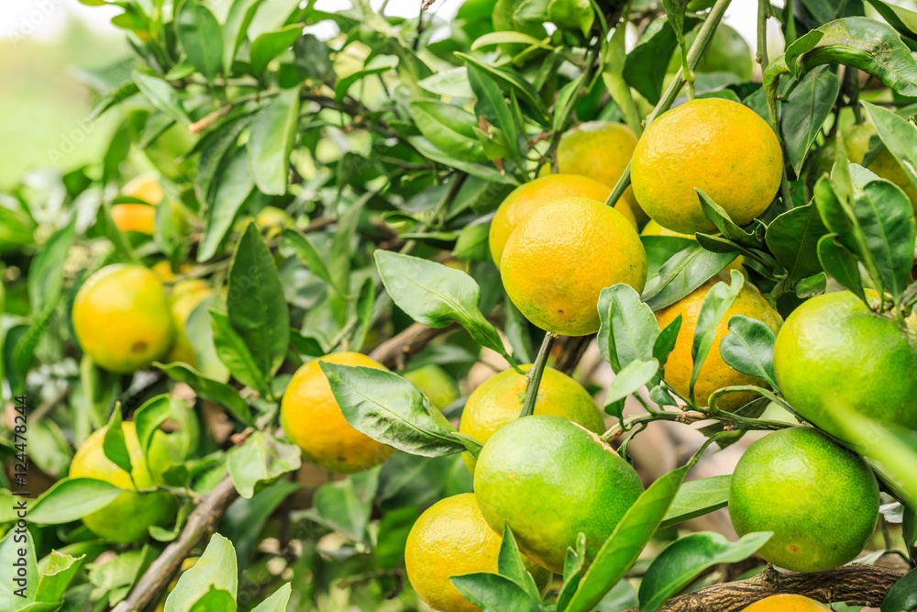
> Tell which is farther away: the orange near 706,164 or the green leaf near 258,302.
Comparing how far the orange near 706,164 and the green leaf near 258,302 are from the camera, the farther is the green leaf.
> What is the distance between the spot at 834,201 and the green leaf near 258,302, measured point to point?
Between the spot at 834,201 and the green leaf near 258,302, the distance is 327 mm.
> What is the depth value of the green orange near 553,486?
Along the camera's viewing axis, the green orange near 553,486 is 323 mm out.
> Estimate the distance that separates the orange near 706,164 and the dark green leaf near 391,409.
The straight-line distance between the orange near 706,164 and the dark green leaf near 391,409 is 162 mm.
